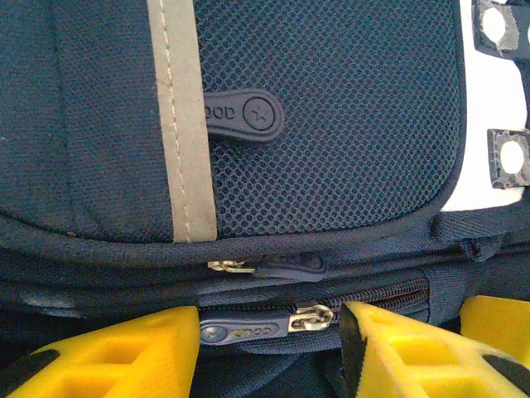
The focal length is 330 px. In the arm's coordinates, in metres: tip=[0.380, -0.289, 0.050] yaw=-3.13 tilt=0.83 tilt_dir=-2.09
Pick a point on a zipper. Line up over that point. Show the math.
Zipper: pixel (243, 322)
Spot straight below the gripper: (262, 319)
Gap right in the picture ≈ -0.006 m
Gap up in the picture ≈ -0.001 m
Picture right, in the arm's axes = (cos(yaw), sin(yaw)) = (cos(-3.13), sin(-3.13)) = (-1.000, -0.012)
Picture up, in the arm's axes = (-sin(yaw), cos(yaw)) = (0.012, -1.000)
Move = gap right × picture right + gap up × picture up = -0.006 × (-1.000, -0.012) + (-0.001) × (0.012, -1.000) = (0.006, 0.001) m
Goal = tip + move = (0.380, -0.289) + (0.006, 0.001) = (0.386, -0.288) m
Length of the move = √(0.006² + 0.001²) = 0.006 m
Already lined up (within 0.02 m)? 0.006 < 0.02, so yes
